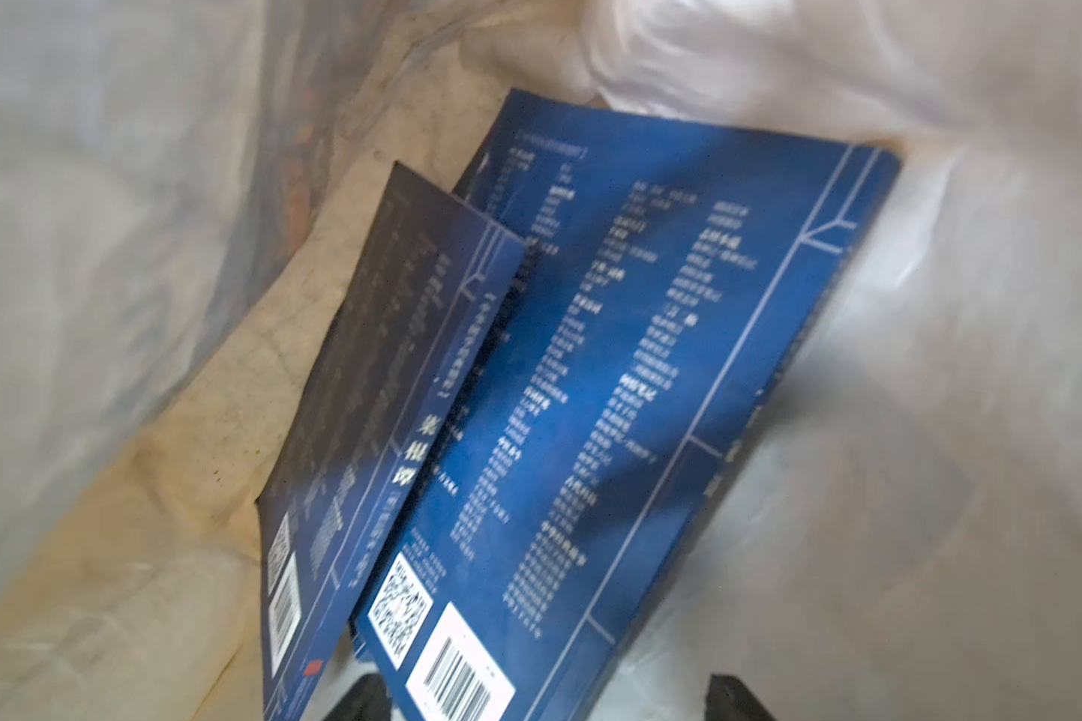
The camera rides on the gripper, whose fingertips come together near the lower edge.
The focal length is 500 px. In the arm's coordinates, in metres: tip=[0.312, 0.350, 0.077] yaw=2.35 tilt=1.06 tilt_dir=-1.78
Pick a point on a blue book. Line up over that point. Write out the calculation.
Blue book: pixel (615, 416)
Where the gripper would land: (704, 683)
Gap right in the image ~ -0.009 m
Gap up in the image ~ 0.066 m
Image right, in the arm's axes = (cos(yaw), sin(yaw)) = (cos(2.35), sin(2.35)) = (-0.703, 0.711)
Image up, in the arm's axes = (-sin(yaw), cos(yaw)) = (-0.711, -0.703)
Move = gap right * image right + gap up * image up = -0.009 * (-0.703, 0.711) + 0.066 * (-0.711, -0.703) = (-0.041, -0.053) m
Goal = tip + move = (0.312, 0.350) + (-0.041, -0.053) = (0.271, 0.297) m
Distance to move = sqrt((-0.041)**2 + (-0.053)**2) = 0.067 m
Lined up already (within 0.02 m)? 0.067 >= 0.02, so no
